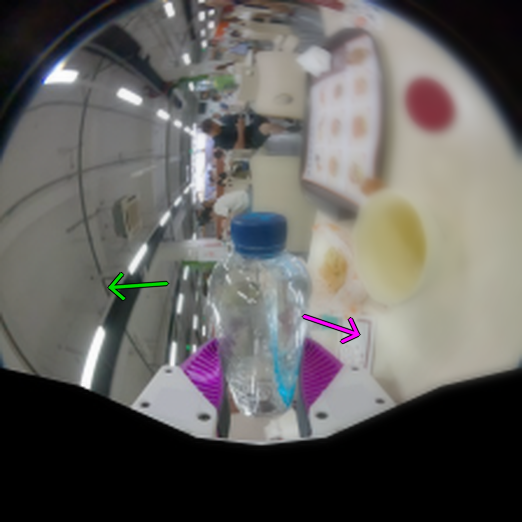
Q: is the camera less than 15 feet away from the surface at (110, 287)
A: Yes
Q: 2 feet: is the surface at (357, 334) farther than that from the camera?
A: No
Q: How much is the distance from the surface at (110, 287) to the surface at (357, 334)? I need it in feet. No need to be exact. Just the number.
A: 14
